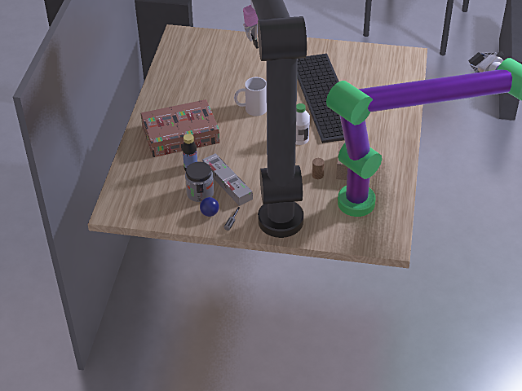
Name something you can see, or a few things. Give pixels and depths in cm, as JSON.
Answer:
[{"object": "cylinder", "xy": [318, 168], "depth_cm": 301.7}, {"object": "ball", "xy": [209, 207], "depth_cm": 290.5}]

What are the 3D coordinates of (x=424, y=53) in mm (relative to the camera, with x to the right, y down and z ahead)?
(569, -495, 3488)

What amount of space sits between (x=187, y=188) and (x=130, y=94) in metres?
0.824

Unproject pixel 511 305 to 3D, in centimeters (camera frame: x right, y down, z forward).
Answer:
(91.2, 39.9, 364.9)

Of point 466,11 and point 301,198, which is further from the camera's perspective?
point 466,11

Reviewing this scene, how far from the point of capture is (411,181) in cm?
304.1

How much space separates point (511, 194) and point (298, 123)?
1.325 meters

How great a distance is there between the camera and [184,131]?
10.237ft

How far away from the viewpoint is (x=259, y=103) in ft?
10.587

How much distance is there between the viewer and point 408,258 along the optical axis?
9.260ft

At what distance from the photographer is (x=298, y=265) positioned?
3794mm

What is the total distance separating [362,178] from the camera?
2.858 m

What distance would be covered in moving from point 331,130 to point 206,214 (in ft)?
1.748

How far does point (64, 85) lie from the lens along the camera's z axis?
2.932m

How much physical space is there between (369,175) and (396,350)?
91.6 cm

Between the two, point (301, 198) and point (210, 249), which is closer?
point (301, 198)

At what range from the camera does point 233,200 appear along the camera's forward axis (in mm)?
2990
